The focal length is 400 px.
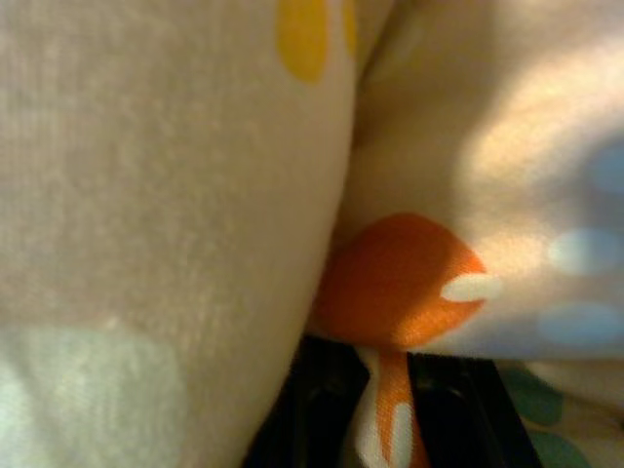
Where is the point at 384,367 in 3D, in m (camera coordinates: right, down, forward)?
(0.012, 0.023, 0.067)

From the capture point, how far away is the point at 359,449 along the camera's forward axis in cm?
6.7

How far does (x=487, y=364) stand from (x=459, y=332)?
0.45 inches

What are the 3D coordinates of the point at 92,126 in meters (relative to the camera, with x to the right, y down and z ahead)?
(-0.027, -0.013, 0.049)

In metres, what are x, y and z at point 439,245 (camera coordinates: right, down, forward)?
(0.020, 0.003, 0.061)

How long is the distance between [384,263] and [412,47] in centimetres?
3.5

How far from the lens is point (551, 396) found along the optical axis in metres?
0.085

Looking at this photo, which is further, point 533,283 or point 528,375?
point 528,375

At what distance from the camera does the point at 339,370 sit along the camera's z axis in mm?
68

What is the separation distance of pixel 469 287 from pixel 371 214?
0.019m

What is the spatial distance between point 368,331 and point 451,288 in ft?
0.050

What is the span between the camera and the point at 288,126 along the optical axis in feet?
0.188

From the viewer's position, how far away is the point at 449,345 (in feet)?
0.201

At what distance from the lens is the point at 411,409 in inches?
2.52

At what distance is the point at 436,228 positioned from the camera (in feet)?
0.200

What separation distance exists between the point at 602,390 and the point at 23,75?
113 millimetres

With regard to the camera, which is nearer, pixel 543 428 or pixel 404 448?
pixel 404 448

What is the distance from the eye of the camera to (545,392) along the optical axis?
3.32 inches

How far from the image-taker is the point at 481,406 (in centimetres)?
6.0

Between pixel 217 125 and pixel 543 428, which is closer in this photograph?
pixel 217 125
